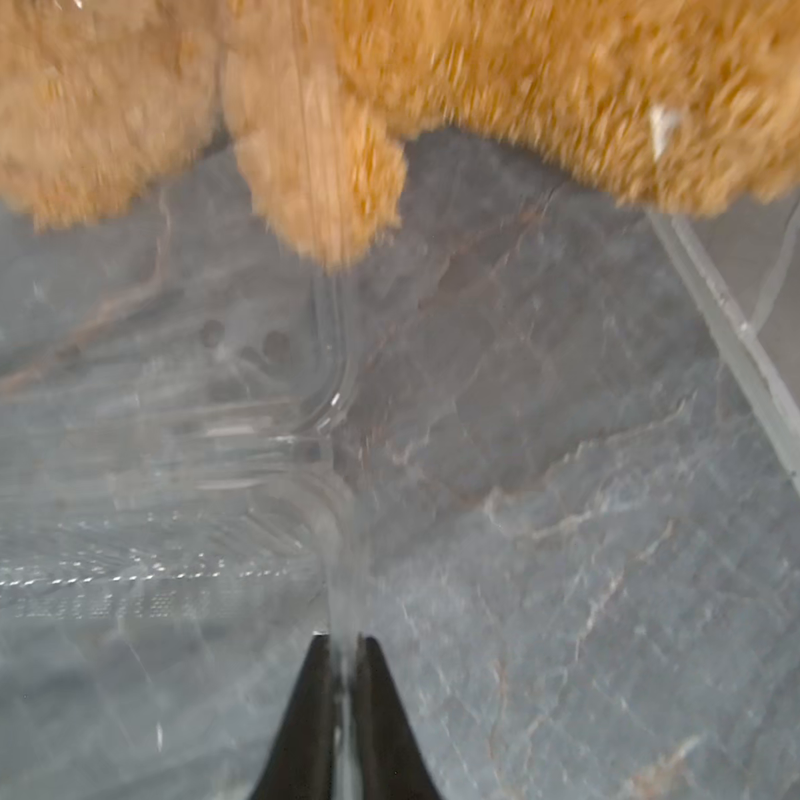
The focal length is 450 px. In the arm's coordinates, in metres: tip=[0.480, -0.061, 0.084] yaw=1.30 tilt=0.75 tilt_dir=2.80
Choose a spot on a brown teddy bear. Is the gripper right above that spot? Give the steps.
Brown teddy bear: pixel (688, 104)
Going straight down, the gripper lands at: (341, 608)
Offset right in the picture: about 0.096 m
Offset up in the picture: about 0.134 m
Picture right, in the arm's axes = (cos(yaw), sin(yaw)) = (cos(1.30), sin(1.30)) = (0.267, 0.964)
Picture up, in the arm's axes = (-sin(yaw), cos(yaw)) = (-0.964, 0.267)
Move = offset right * picture right + offset up * picture up = 0.096 * (0.267, 0.964) + 0.134 * (-0.964, 0.267) = (-0.104, 0.128) m
Target = tip + move = (0.480, -0.061) + (-0.104, 0.128) = (0.376, 0.067) m
Distance to move = sqrt((-0.104)^2 + 0.128^2) = 0.165 m
Lined up (within 0.02 m)? 0.165 >= 0.02, so no
